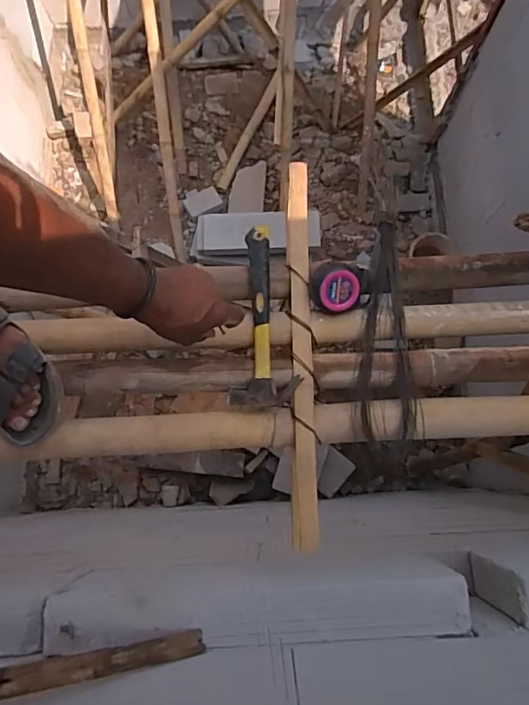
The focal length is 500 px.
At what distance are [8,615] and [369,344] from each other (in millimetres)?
661

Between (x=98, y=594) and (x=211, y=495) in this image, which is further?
(x=211, y=495)

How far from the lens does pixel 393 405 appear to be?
2.401ft

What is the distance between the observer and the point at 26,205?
0.963 feet

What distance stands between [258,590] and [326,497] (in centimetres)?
197.2

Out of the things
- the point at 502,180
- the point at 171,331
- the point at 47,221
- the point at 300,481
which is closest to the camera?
the point at 47,221

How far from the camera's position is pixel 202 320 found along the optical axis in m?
0.523

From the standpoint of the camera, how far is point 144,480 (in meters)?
2.790

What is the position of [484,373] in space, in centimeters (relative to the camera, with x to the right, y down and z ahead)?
(32.2, 3.0, 73.2)

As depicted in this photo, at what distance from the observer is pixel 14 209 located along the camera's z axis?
0.930 ft

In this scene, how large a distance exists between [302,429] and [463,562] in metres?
0.471

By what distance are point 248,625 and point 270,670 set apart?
0.126 metres

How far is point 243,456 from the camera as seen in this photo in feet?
8.538

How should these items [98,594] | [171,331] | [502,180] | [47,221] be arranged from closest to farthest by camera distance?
[47,221] < [171,331] < [98,594] < [502,180]

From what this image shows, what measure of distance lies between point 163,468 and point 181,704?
224.8 centimetres

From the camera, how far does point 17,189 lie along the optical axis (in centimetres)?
28.4

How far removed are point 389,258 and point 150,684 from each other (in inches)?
25.59

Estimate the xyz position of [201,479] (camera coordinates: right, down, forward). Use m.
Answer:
(-0.342, 0.688, 2.713)

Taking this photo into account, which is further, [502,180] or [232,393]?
[502,180]

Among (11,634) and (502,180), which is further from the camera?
(502,180)

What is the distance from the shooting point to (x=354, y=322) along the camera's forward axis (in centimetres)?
74.3

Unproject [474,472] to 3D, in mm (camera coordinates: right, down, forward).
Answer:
(1066, 611, 2544)

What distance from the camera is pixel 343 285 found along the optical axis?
0.705 metres
